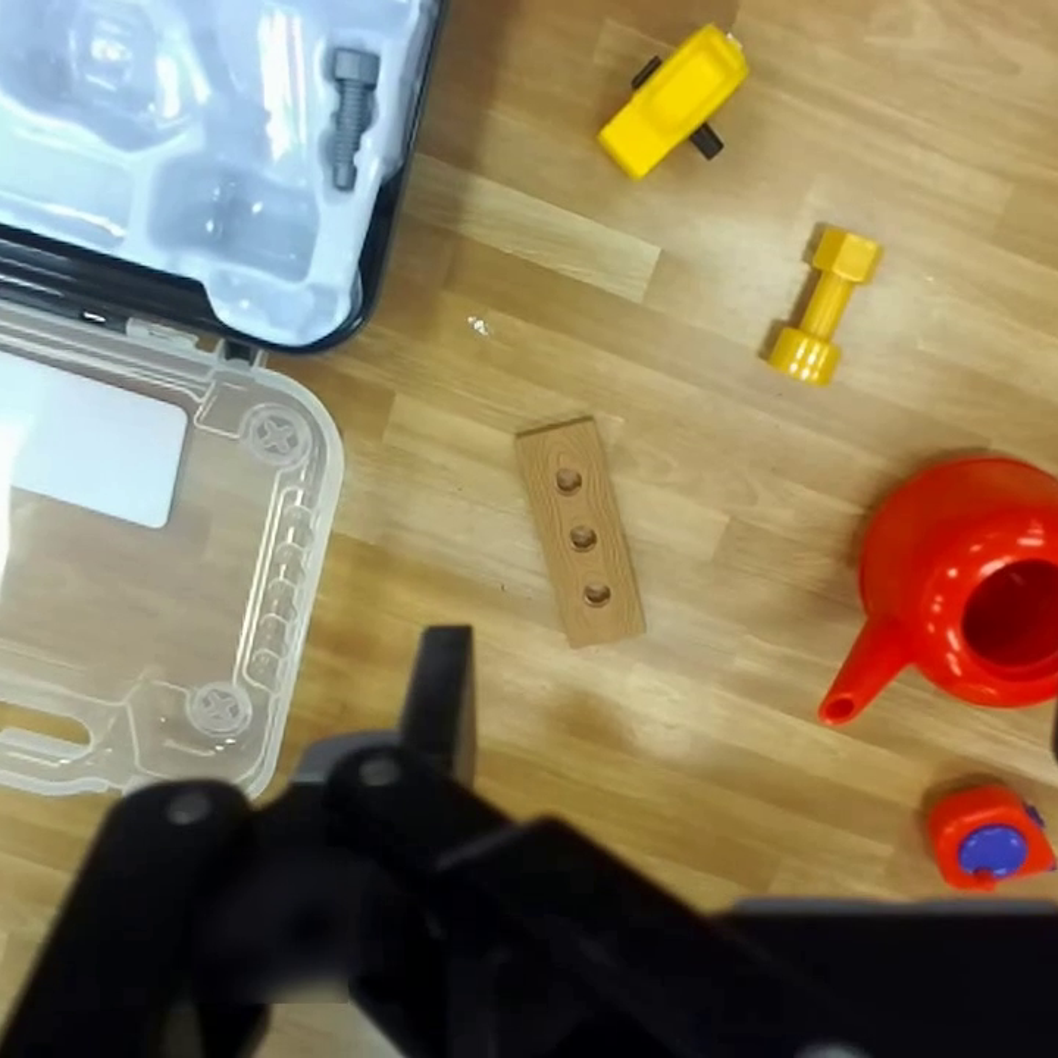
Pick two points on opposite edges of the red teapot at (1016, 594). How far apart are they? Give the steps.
Actual size: about 11.4 cm
Endpoints: (1003, 456), (1027, 706)
Size in the image = sqrt((1027 - 1003)^2 + (706 - 456)^2) = 251 px
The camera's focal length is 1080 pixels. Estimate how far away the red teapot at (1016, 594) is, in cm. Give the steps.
Depth = focal length * actual size / size in the image = 1080 * 11.4 / 251 = 49.1 cm
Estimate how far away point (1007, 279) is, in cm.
49.7
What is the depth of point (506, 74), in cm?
47.8
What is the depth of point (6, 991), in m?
0.662
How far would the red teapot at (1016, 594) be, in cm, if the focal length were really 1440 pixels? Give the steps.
Depth = focal length * actual size / size in the image = 1440 * 11.4 / 251 = 65.4 cm
